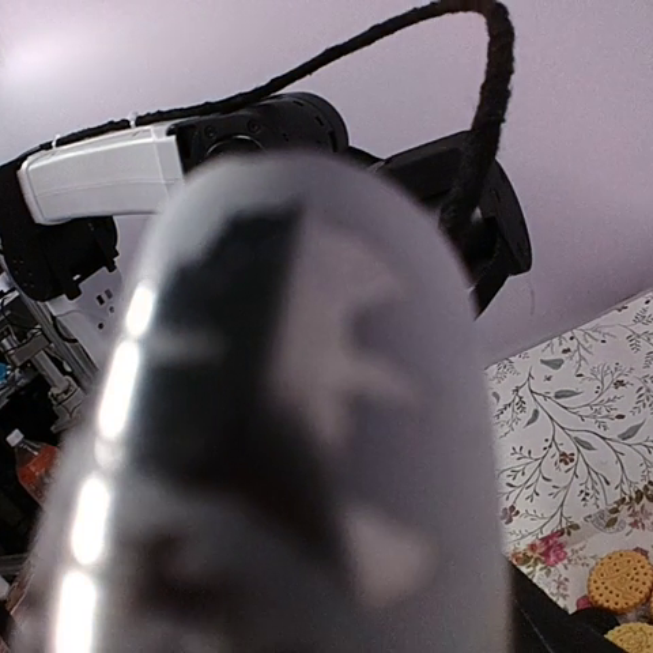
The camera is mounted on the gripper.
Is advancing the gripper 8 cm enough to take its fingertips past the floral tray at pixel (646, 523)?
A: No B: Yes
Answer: A
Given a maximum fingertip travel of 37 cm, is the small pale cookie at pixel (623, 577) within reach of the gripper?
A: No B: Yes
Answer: B
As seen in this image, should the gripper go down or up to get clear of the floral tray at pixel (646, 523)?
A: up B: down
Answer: A
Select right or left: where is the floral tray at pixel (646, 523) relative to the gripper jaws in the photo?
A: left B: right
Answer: B
